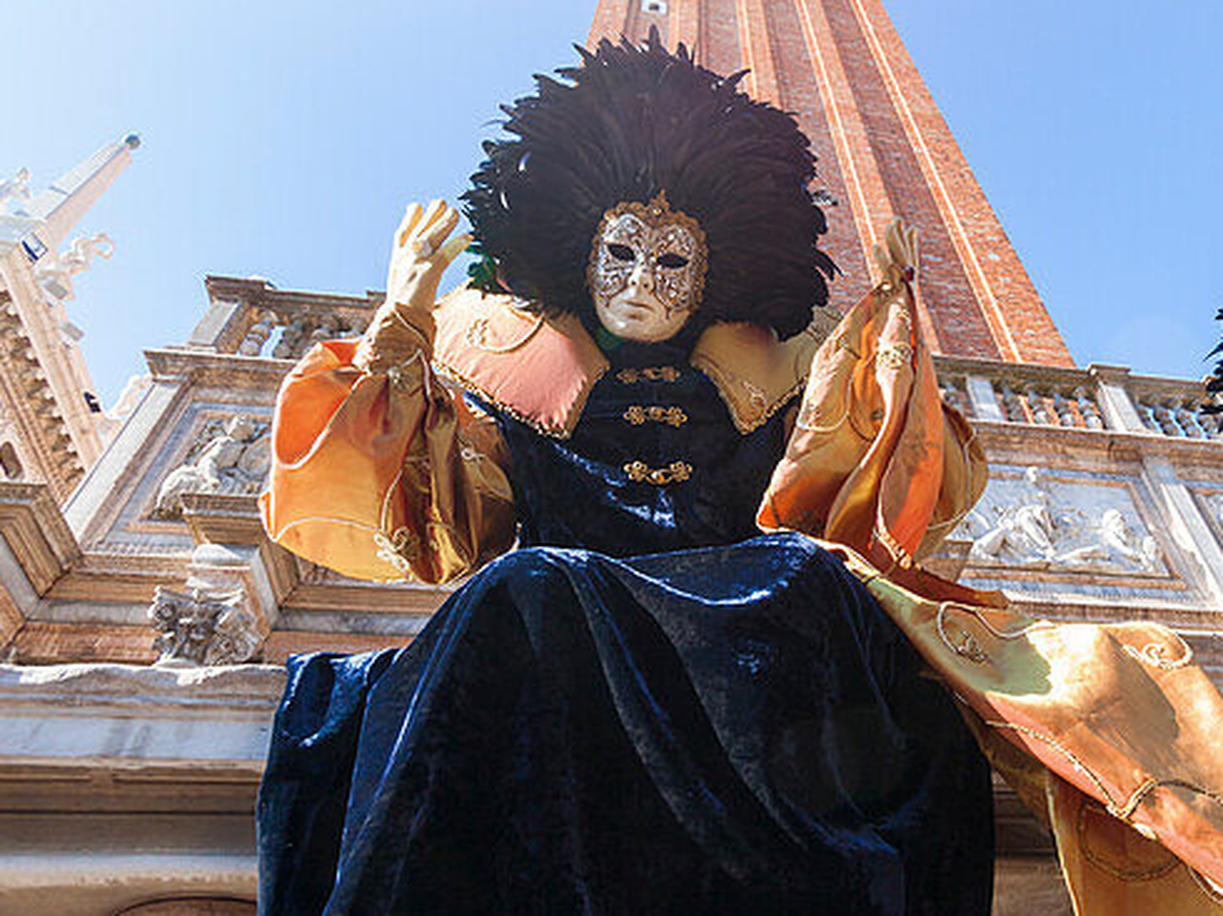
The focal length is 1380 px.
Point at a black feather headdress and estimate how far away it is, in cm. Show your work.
Position in the image: (642, 160)
Endpoints: (485, 155), (824, 215)
Size in pixels = √((824 − 485)² + (215 − 155)²) = 344 px
Actual size ≈ 47.3 cm
Distance from the camera = focal length × actual size ÷ size in pixels = 1380 × 47.3 ÷ 344 = 189.7 cm
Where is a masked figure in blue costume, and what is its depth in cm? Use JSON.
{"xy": [680, 877], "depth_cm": 104.0}
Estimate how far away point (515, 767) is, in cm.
104.7
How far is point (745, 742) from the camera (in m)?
1.111
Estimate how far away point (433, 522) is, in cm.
156.6
